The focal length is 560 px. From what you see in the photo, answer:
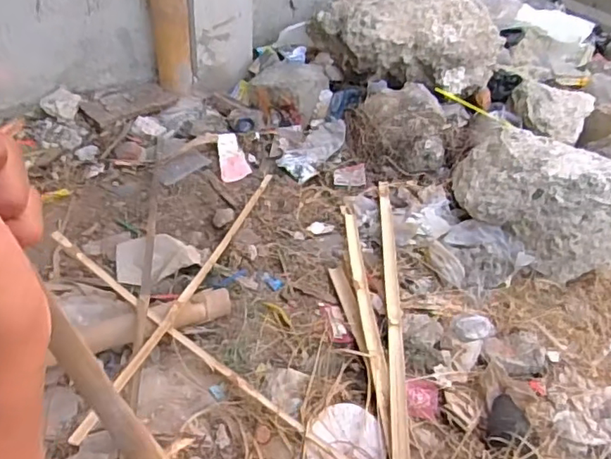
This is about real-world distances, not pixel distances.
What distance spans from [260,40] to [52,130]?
1.978 ft

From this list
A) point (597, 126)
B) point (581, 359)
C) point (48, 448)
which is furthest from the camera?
point (597, 126)

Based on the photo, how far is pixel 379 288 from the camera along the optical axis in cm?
105.8

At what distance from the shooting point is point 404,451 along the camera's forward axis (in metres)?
0.813

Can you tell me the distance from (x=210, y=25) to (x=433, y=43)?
54.7cm

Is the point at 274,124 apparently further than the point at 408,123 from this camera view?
Yes

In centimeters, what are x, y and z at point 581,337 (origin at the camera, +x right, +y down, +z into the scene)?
(51.7, 20.2, 104.3)

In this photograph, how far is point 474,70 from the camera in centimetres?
134.6

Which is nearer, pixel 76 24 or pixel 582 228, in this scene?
pixel 582 228

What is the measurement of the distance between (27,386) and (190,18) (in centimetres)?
128.1

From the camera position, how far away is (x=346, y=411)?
0.873 meters

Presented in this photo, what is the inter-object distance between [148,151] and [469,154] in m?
0.728

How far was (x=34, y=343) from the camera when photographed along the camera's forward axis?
0.219 m

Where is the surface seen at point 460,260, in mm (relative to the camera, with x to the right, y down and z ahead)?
(304, 61, 1098)

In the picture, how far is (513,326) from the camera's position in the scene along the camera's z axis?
1.042 meters

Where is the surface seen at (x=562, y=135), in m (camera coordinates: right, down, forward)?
(0.593, -0.217, 1.293)

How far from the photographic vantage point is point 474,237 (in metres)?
1.154

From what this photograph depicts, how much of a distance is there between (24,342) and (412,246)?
1005mm

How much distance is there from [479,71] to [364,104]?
0.289 meters

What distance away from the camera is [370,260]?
113.7 cm

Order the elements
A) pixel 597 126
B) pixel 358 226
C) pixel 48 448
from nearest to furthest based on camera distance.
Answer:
pixel 48 448 < pixel 358 226 < pixel 597 126

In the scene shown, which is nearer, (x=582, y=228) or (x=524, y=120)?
(x=582, y=228)

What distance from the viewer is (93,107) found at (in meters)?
1.349
